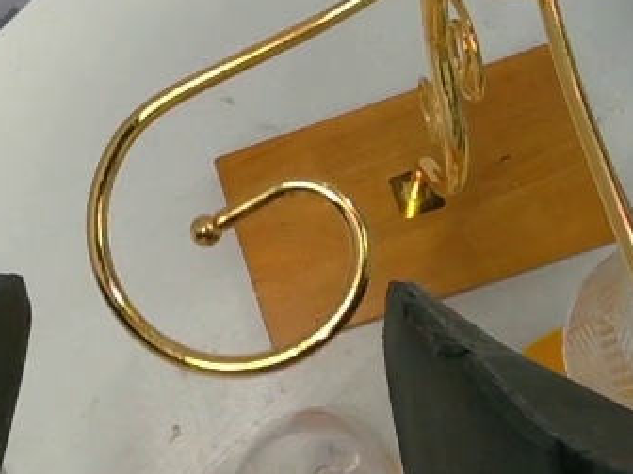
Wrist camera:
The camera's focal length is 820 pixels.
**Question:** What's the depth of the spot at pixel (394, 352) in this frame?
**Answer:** Roughly 14.0 centimetres from the viewpoint.

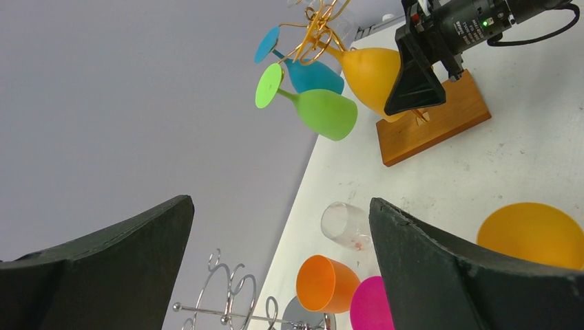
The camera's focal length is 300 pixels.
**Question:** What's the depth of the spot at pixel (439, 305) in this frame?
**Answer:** Roughly 7.8 centimetres from the viewpoint.

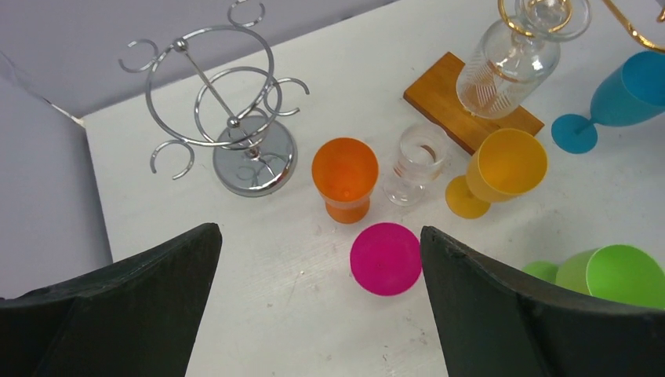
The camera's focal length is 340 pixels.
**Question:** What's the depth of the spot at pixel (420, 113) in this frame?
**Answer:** Roughly 60.7 centimetres from the viewpoint.

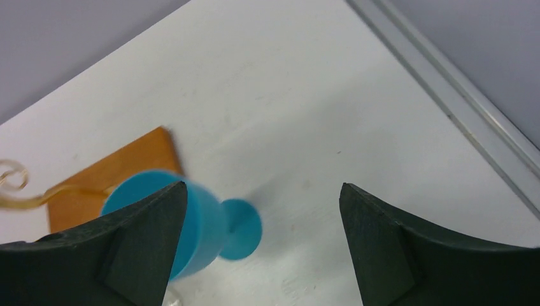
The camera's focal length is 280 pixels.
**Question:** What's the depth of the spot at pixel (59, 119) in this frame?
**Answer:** Roughly 48.1 centimetres from the viewpoint.

